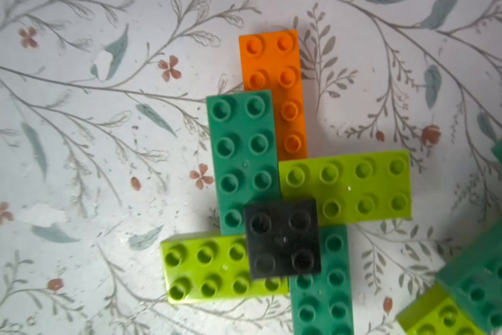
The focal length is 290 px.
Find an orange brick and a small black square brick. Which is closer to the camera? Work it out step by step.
Orange brick: at (269, 51), depth: about 15.5 cm
Small black square brick: at (280, 224), depth: about 12.5 cm
Depths: 12.5 < 15.5
Answer: small black square brick
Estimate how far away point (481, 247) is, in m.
0.155
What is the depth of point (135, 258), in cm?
19.0
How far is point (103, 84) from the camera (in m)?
0.178
